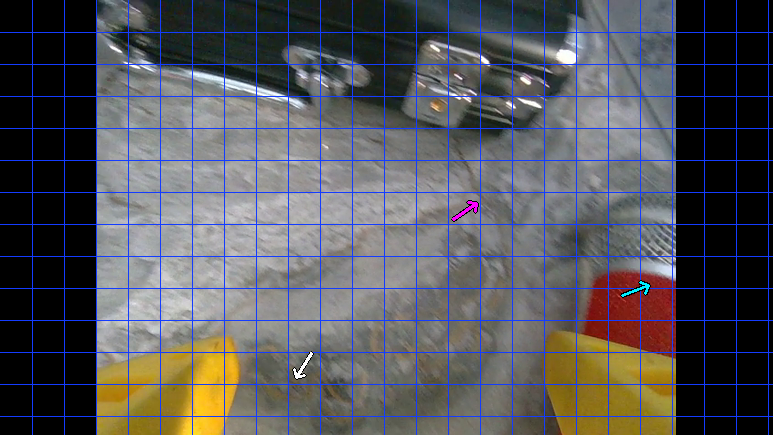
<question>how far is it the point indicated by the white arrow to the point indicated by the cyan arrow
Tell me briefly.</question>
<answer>Just about 13.3 cm.</answer>
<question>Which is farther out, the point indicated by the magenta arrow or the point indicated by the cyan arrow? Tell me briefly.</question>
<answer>The point indicated by the magenta arrow is the farther one.</answer>
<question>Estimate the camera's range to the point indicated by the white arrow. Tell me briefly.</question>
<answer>It's about 13.0 cm away.</answer>
